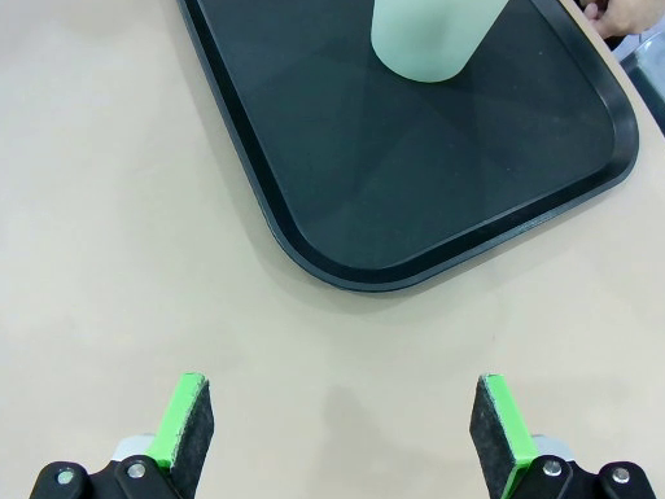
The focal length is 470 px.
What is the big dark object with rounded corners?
It is a serving tray.
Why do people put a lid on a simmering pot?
A lid keeps in heat and moisture, so the food cooks with less energy.
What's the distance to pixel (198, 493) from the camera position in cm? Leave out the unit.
22.3
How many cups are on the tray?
Just one
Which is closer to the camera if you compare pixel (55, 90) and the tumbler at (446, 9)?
tumbler at (446, 9)
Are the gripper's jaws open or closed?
The gripper's jaws are open.
